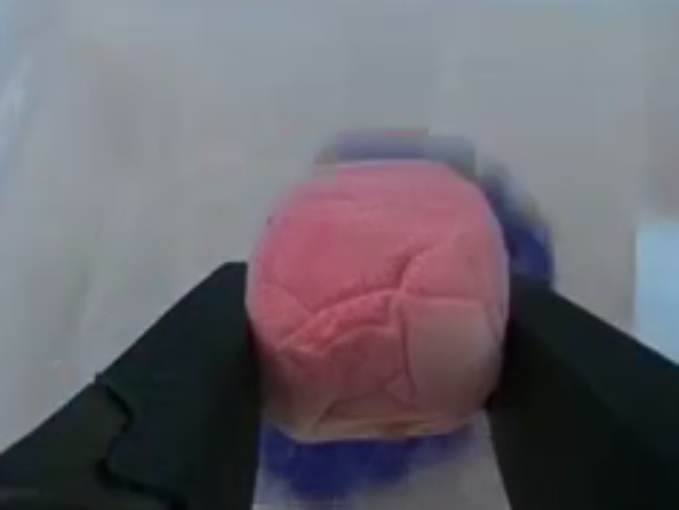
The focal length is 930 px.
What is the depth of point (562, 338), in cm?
8.5
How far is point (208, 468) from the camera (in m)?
0.070
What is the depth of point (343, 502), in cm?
17.0
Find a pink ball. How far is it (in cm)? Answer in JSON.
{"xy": [378, 278], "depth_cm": 8.7}
